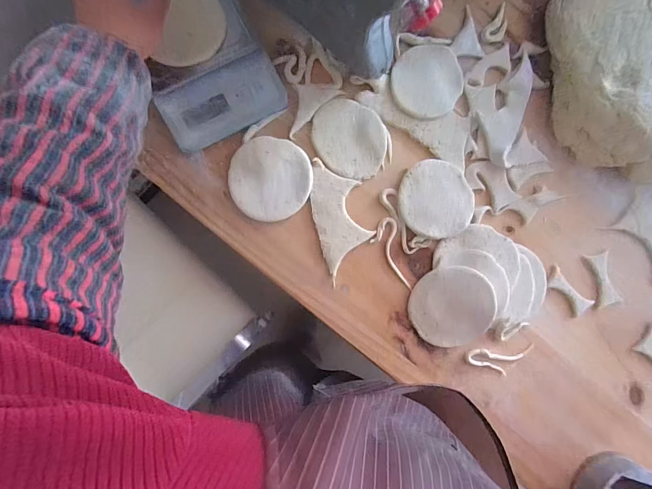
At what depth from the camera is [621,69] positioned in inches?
18.55

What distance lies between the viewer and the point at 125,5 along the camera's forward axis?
351 millimetres

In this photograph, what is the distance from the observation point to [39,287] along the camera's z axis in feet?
0.653

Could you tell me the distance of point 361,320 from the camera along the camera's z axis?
49.2 cm

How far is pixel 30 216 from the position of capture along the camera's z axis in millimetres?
225

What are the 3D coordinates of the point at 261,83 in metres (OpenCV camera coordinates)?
(-0.086, -0.213, 0.479)

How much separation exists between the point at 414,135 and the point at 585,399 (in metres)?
0.444

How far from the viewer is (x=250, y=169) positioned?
486mm

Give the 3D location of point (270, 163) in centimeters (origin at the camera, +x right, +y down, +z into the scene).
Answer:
(-7.5, -10.9, 48.8)

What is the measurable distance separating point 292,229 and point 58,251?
0.952ft

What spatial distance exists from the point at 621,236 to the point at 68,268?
65.8 centimetres

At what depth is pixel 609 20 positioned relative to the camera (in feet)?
1.578

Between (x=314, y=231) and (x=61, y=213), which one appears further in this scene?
(x=314, y=231)

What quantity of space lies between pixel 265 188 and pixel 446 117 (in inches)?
10.70

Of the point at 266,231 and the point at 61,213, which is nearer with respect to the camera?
the point at 61,213

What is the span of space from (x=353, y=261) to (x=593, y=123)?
0.369 meters

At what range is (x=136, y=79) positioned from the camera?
1.054ft

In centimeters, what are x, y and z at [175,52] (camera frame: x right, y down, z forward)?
(-18.7, -23.9, 44.9)

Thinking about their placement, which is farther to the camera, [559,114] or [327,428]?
[559,114]

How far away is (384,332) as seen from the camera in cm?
49.1

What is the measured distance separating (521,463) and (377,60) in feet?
1.864
